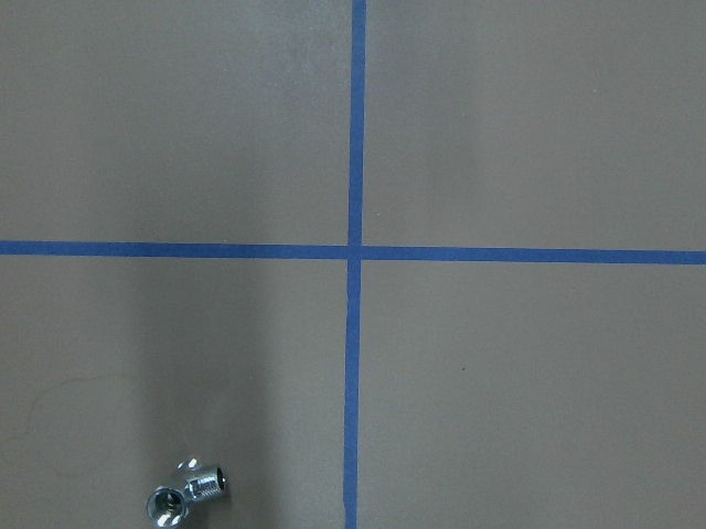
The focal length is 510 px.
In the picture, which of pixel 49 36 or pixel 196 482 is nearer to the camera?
pixel 196 482

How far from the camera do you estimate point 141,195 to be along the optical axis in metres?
0.366

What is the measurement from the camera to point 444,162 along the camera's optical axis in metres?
0.375

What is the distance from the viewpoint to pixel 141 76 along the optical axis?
367 mm

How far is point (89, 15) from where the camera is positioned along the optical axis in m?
0.365

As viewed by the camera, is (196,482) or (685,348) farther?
(685,348)

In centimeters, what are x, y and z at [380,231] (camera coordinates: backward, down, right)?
(-37.3, -2.3, 2.0)

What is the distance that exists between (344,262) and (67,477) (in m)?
0.252

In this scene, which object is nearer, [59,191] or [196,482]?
[196,482]

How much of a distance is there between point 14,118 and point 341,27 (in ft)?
0.800

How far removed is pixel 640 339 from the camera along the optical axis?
15.01 inches

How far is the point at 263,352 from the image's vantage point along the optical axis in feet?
1.213

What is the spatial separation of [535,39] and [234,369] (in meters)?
0.330

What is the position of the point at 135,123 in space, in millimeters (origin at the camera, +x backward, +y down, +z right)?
(-366, -100, -157)

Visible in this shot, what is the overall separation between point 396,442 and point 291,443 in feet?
0.251

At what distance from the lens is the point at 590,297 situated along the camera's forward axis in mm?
380

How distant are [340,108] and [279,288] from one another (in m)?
0.139

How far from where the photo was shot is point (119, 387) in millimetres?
366

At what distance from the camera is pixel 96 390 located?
365 mm

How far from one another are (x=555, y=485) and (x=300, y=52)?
0.372 m

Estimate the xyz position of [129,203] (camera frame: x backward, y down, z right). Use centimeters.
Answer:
(-36.6, -4.3, -16.1)
